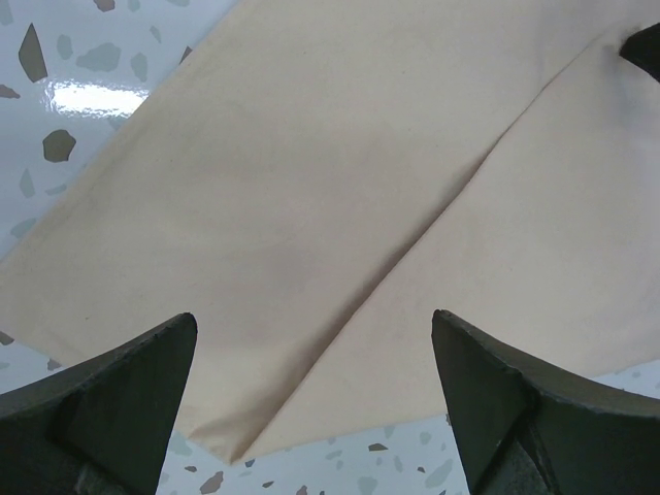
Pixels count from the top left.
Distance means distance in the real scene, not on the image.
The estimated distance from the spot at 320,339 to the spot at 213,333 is 3 in.
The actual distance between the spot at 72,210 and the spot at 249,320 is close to 5 in.
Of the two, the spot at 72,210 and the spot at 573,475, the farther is the spot at 72,210.
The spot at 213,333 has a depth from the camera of 11 in.
